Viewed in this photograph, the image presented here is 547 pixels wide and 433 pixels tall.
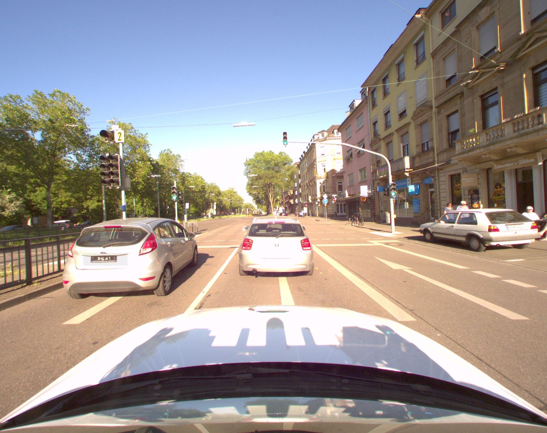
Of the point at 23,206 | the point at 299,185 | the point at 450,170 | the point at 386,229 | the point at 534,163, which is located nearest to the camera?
the point at 534,163

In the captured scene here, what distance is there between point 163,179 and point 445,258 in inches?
2413

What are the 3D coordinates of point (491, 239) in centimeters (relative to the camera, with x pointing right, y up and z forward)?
(700, -72, 822)

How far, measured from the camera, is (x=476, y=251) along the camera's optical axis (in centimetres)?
868

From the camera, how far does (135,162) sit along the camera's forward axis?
42.6 meters

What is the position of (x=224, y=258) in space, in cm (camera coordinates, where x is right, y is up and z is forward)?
(-159, -135, 800)

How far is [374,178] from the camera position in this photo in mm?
25584

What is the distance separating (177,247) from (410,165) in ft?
62.0

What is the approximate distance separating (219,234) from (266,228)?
400 inches

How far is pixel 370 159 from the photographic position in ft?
87.2

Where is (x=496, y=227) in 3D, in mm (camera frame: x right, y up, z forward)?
(7145, -345, 8180)

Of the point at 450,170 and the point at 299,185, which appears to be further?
the point at 299,185

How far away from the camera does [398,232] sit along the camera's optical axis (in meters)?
15.3

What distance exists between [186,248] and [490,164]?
1495cm

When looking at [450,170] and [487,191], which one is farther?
[450,170]

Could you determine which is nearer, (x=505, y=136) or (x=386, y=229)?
(x=505, y=136)

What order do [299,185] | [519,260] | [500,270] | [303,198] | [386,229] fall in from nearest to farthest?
[500,270] < [519,260] < [386,229] < [303,198] < [299,185]

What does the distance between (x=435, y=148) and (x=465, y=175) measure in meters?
3.74

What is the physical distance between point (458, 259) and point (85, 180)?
5152cm

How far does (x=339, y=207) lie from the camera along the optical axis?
49.8 meters

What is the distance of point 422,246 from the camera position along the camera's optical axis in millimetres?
10383

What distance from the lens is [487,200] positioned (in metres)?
13.2

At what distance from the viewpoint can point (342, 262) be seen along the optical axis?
24.1 feet
